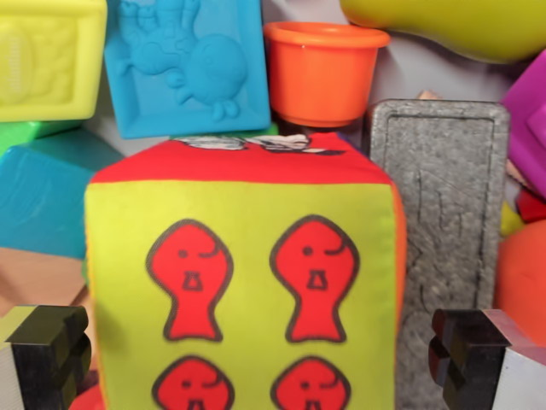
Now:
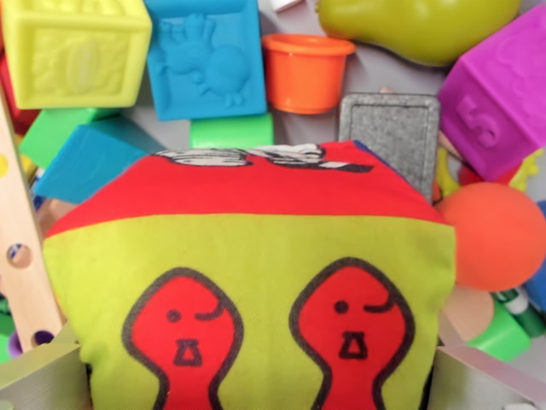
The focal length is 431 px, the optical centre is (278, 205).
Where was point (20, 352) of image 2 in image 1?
out of view
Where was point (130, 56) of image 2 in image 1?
[79, 51]
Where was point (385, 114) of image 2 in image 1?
[433, 129]
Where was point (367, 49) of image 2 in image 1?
[404, 43]
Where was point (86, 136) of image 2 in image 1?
[22, 160]
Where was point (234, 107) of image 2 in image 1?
[226, 119]
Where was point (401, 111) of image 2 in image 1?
[455, 124]
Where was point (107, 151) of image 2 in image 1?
[55, 179]
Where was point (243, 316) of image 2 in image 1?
moved
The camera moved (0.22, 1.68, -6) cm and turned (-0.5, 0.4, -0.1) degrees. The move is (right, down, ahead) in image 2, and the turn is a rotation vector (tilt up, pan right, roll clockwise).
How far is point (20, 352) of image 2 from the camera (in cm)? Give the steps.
In image 1: out of view, so can't triangulate
Estimated depth: about 25.7 cm
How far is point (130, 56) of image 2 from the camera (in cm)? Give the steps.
In image 1: (79, 51)
Lens distortion: small
Without the rotation = (79, 51) rotated by (0.5, -0.4, 0.1) degrees = (75, 46)
Parallax in x = 75 - 130 = -55 px
Pixels from centre = 75 - 278 = -203 px
Depth = (focal length * move right - pixels from centre * move ahead) / parallax = (431 * 0.22 - (-203) * (-6)) / (-55) = (94.82 - 1218) / (-55) = -1123.18 / (-55) = 20.4 cm
